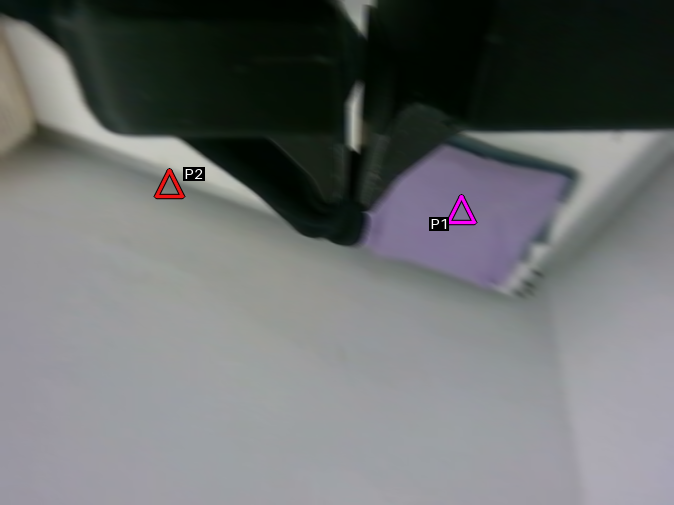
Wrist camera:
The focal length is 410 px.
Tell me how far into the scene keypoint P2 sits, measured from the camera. 77.2 cm
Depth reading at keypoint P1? 59.1 cm
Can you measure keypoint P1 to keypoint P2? 53.0 cm
